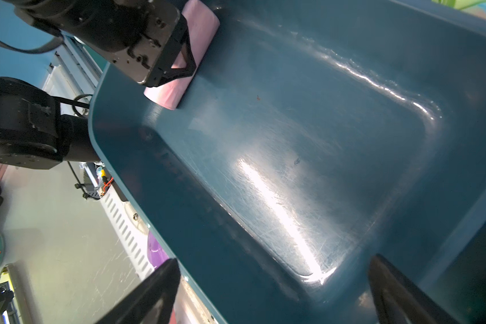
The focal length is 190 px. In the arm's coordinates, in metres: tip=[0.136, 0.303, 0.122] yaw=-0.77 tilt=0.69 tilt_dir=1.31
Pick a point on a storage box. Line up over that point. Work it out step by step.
Storage box: at (318, 149)
Spot straight below the gripper: (310, 230)
Offset right in the picture ~ 0.010 m
Offset up in the picture ~ 0.078 m
Picture right, in the arm's axes = (cos(yaw), sin(yaw)) = (cos(-0.77), sin(-0.77)) = (0.718, -0.696)
Picture up, in the arm's axes = (-sin(yaw), cos(yaw)) = (0.696, 0.718)
Move = offset right * picture right + offset up * picture up = 0.010 * (0.718, -0.696) + 0.078 * (0.696, 0.718) = (0.061, 0.049) m
Goal = tip + move = (0.136, 0.303) + (0.061, 0.049) = (0.197, 0.352) m
Distance to move = sqrt(0.061**2 + 0.049**2) = 0.078 m
Lined up already (within 0.02 m)? 0.078 >= 0.02, so no
